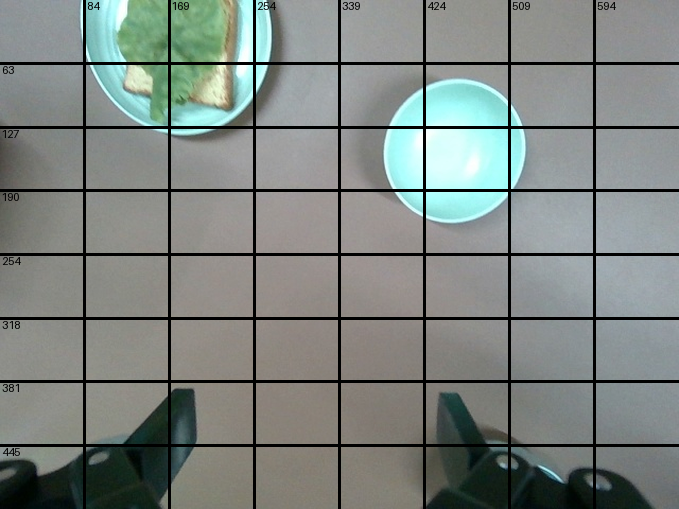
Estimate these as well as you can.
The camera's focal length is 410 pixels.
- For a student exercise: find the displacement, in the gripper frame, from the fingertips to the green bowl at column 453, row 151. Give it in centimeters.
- right: 12.8 centimeters / up: 15.3 centimeters / forward: 29.0 centimeters
